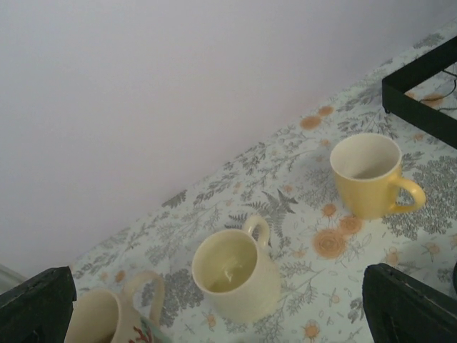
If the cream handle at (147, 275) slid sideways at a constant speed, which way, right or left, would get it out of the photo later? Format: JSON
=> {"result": "right"}
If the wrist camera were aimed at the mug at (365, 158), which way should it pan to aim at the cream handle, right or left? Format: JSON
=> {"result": "left"}
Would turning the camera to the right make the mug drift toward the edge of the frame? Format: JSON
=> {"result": "no"}
